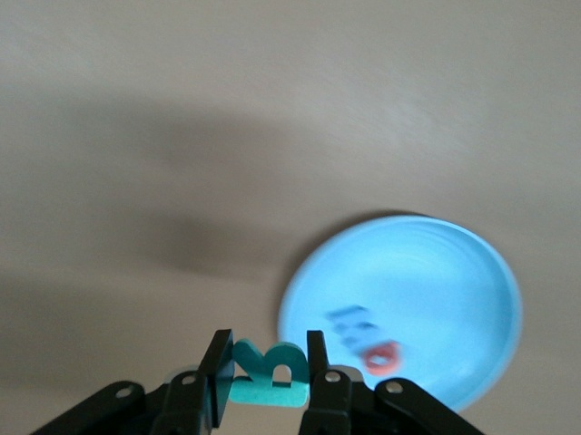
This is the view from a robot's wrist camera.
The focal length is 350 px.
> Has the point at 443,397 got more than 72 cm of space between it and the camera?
Nope
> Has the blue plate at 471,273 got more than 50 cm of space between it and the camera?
Nope
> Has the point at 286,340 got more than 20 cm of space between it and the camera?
Yep
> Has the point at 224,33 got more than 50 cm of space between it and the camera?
Nope
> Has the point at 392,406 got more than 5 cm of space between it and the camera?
Yep
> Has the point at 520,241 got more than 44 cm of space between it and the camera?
Nope
